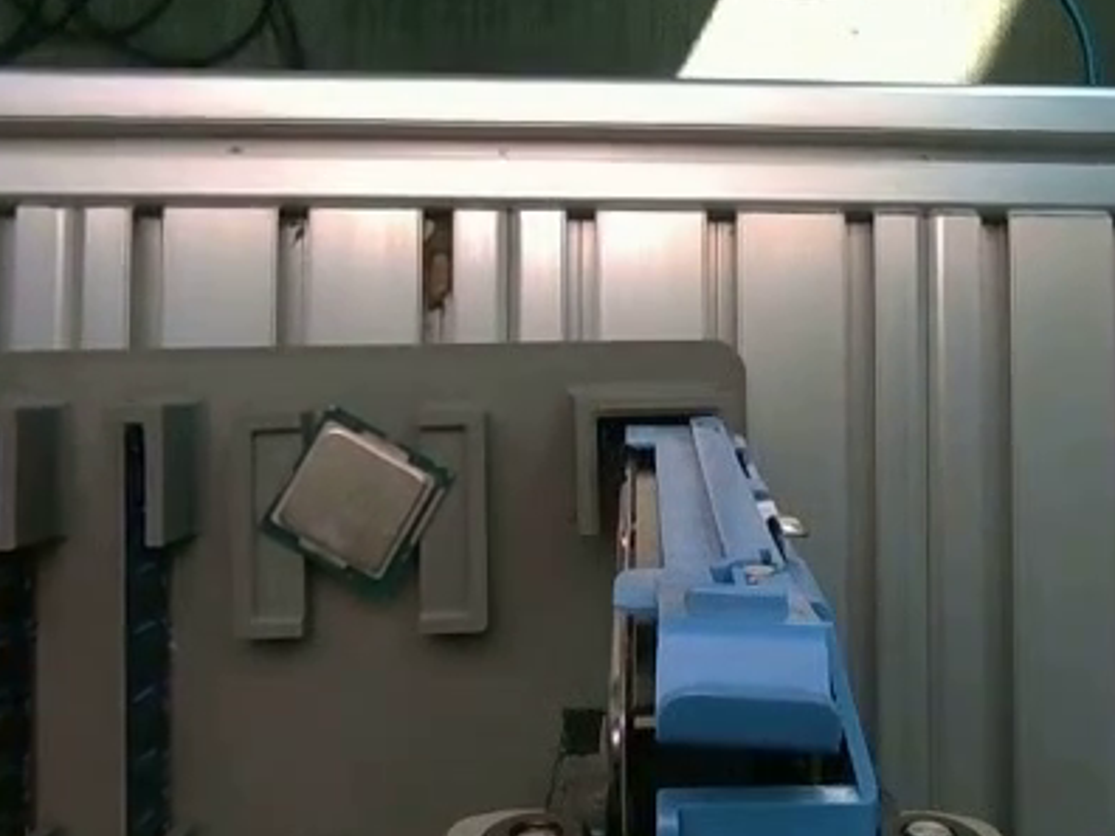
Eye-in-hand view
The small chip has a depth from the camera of two hundred eighty-eight millimetres.
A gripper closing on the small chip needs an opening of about thirty-six millimetres.
